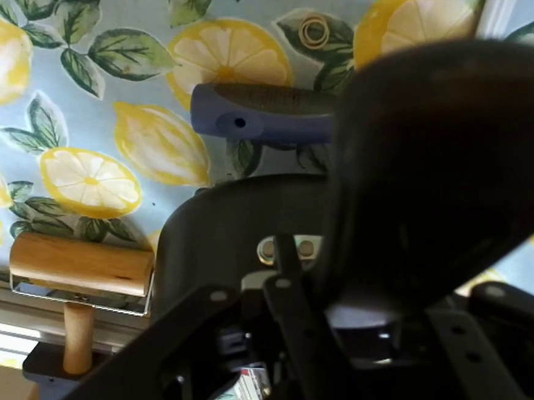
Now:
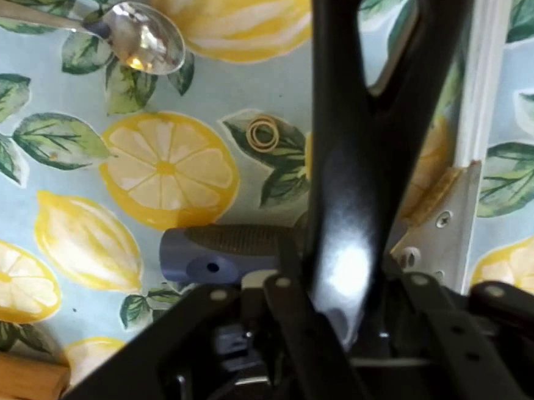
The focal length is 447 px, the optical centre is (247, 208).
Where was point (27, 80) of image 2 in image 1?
[97, 0]
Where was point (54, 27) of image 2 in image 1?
out of view
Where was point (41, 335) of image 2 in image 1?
[127, 227]
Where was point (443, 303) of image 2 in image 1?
on the gripper
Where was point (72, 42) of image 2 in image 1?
out of view
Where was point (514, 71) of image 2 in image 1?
out of view
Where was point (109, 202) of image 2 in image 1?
[177, 107]
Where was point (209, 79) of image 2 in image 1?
out of view
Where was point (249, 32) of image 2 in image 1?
out of view
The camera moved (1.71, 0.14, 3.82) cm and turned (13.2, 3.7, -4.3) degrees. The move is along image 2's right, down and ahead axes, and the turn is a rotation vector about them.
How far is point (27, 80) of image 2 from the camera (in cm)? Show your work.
Match in image 1: (97, 0)
Lens distortion: small
Corrected for the turn = (97, 0) rotated by (-13.2, -3.7, 4.3) degrees = (89, 101)
Disparity in x = 89 - 27 = 62 px
Pixels from centre = 89 - 247 = -158 px
Depth = (focal length * move right - pixels from centre * move ahead) / disparity = (447 * 1.71 - (-158) * 3.82) / 62 = (764.37 - (-603.56)) / 62 = 1367.93 / 62 = 22.1 cm
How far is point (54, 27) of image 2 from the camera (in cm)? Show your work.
Match in image 1: out of view, so can't triangulate
Depth by eye ≈ 21.0 cm
